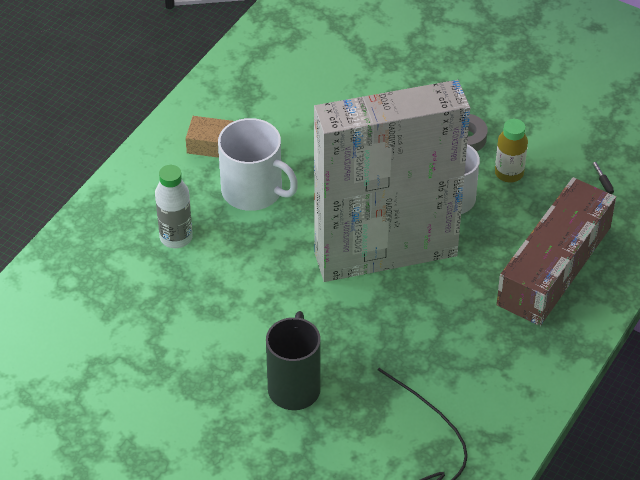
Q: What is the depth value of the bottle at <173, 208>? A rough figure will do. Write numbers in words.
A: Two hundred forty-five centimetres.
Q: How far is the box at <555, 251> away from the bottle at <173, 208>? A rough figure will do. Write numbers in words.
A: Fifty-two centimetres.
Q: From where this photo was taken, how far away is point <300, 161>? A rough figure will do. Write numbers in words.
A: Two hundred sixty-two centimetres.
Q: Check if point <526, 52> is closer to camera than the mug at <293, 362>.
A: No.
